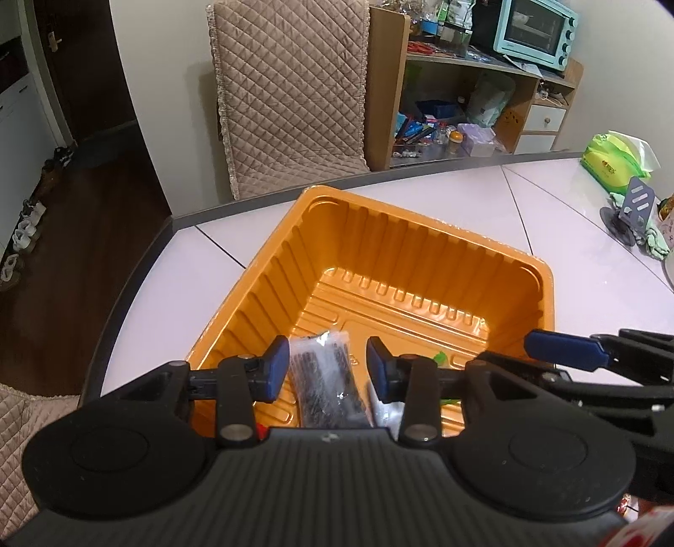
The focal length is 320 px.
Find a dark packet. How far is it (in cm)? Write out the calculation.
Pixel: (326, 385)
Edge pixels: (294, 390), (352, 376)
Size in the image = √((352 − 294)² + (390 − 376)²) = 60 px
Physical size ≈ 4.0 cm
Distance = focal length × physical size ÷ size in the image = 320 × 4.0 ÷ 60 = 21.3 cm
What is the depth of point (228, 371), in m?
0.092
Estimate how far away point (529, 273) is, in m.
0.211
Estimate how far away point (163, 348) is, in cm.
23.2
